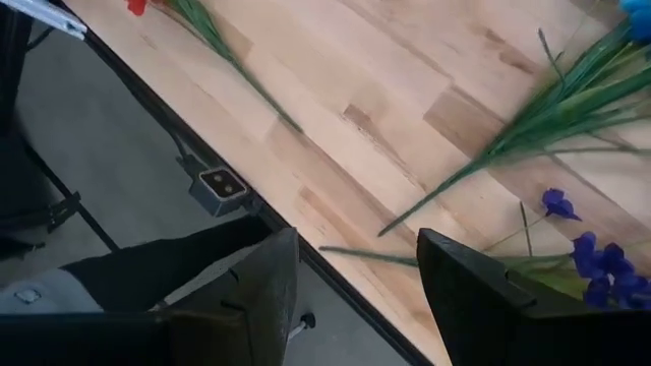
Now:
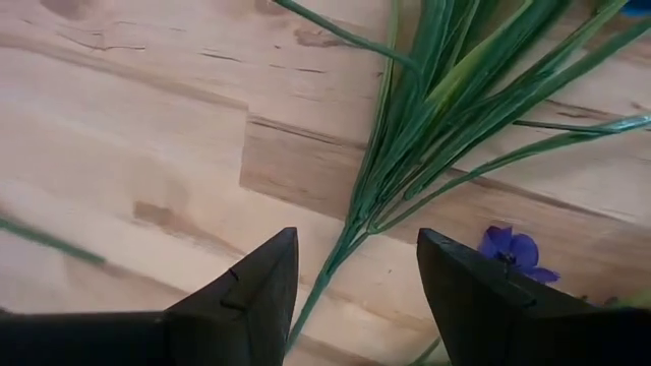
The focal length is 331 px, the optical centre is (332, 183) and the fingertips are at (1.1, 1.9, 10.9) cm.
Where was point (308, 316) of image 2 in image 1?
[415, 212]
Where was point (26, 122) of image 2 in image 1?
[316, 39]
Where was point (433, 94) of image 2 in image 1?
[563, 102]
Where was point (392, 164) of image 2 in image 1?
[516, 134]
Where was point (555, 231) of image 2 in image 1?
[587, 204]
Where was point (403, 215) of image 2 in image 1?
[503, 165]
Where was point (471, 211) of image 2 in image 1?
[544, 176]
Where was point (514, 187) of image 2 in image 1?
[574, 170]
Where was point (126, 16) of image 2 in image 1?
[414, 10]
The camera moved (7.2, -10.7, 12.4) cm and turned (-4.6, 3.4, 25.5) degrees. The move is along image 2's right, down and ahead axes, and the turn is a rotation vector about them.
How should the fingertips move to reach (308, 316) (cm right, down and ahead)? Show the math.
In image 1: (415, 212)
Lens distortion: small
Without the rotation = (415, 212) rotated by (4.6, -3.4, -25.5) degrees = (394, 152)
Parallax in y = 152 − 316 = -164 px
Pixels from centre = 152 − 183 = -31 px
Depth = (focal length × move down − pixels from centre × move ahead) ÷ parallax = (331 × (-10.7) − (-31) × 12.4) ÷ (-164) = (-3541.7 − (-384.4)) ÷ (-164) = -3157.3 ÷ (-164) = 19.3 cm
Right of the camera = (x − centre x) × depth ÷ focal length = (308 − 332) × 19.3 ÷ 331 = -1.4 cm
Down from the camera = (y − centre y) × depth ÷ focal length = (316 − 183) × 19.3 ÷ 331 = 7.8 cm
From the fingertips = (right, down, depth) − fingertips = (-1.4, 7.8, 19.3) − (1.1, 1.9, 10.9) = (-2.5, 5.9, 8.4) cm
Between the fingers? no
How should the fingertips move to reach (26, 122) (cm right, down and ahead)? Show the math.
In image 1: (316, 39)
Lens distortion: small
Without the rotation = (316, 39) rotated by (4.6, -3.4, -25.5) degrees = (226, 32)
Parallax in x = 226 − 26 = 200 px
Pixels from centre = 226 − 332 = -106 px
Depth = (focal length × move right − pixels from centre × move ahead) ÷ parallax = (331 × 7.2 − (-106) × 12.4) ÷ 200 = (2383.2 − (-1314.4)) ÷ 200 = 3697.6 ÷ 200 = 18.5 cm
Right of the camera ≈ -17.3 cm
Down from the camera ≈ -3.4 cm
From the fingertips = (right, down, depth) − fingertips = (-17.3, -3.4, 18.5) − (1.1, 1.9, 10.9) = (-18.4, -5.3, 7.6) cm
Between the fingers? no
